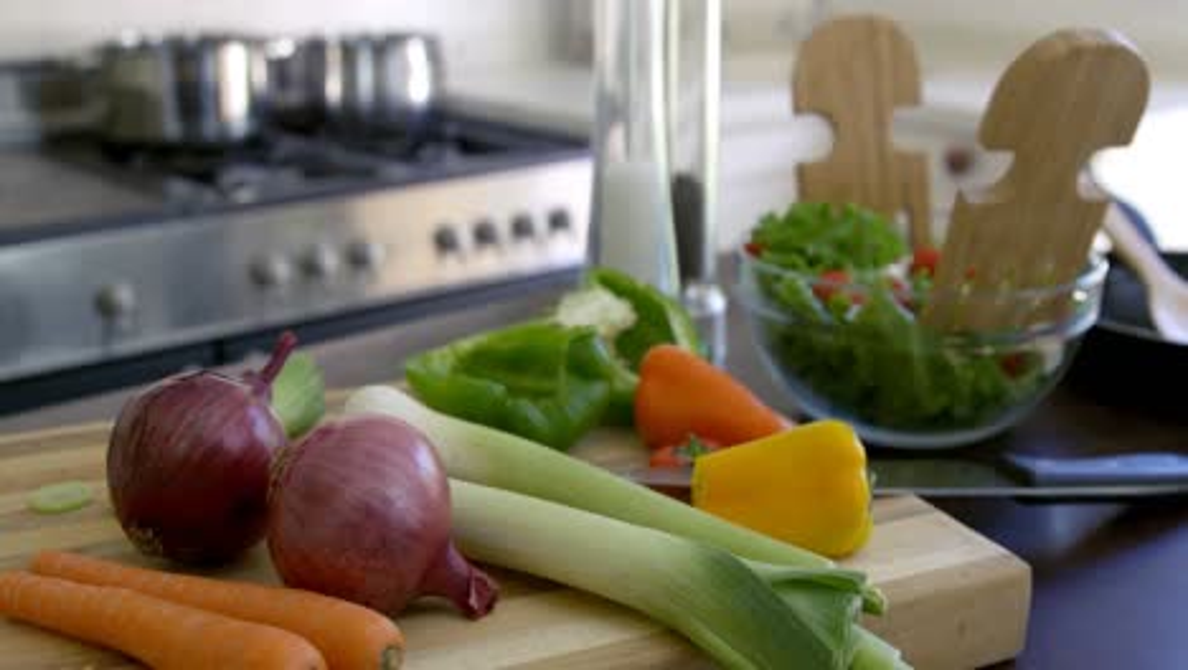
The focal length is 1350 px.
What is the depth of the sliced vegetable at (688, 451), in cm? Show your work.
Opposite edges: (650, 466), (713, 441)
Real span ≈ 4.8 cm
Span in the image = sqrt((713 - 650)^2 + (466 - 441)^2) = 68 px
Distance from the camera = focal length * real span / span in the image = 1350 * 4.8 / 68 = 95.3 cm
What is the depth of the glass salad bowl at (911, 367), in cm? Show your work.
Opposite edges: (737, 302), (1101, 304)
Real span ≈ 27.5 cm
Span in the image = sqrt((1101 - 737)^2 + (304 - 302)^2) = 364 px
Distance from the camera = focal length * real span / span in the image = 1350 * 27.5 / 364 = 102.0 cm
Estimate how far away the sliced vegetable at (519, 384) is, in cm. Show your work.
Opposite edges: (413, 357), (630, 424)
Real span ≈ 17.4 cm
Span in the image = sqrt((630 - 413)^2 + (424 - 357)^2) = 227 px
Distance from the camera = focal length * real span / span in the image = 1350 * 17.4 / 227 = 103.5 cm
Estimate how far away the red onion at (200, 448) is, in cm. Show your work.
Opposite edges: (293, 334), (138, 547)
Real span ≈ 15.5 cm
Span in the image = sqrt((293 - 138)^2 + (547 - 334)^2) = 263 px
Distance from the camera = focal length * real span / span in the image = 1350 * 15.5 / 263 = 79.6 cm
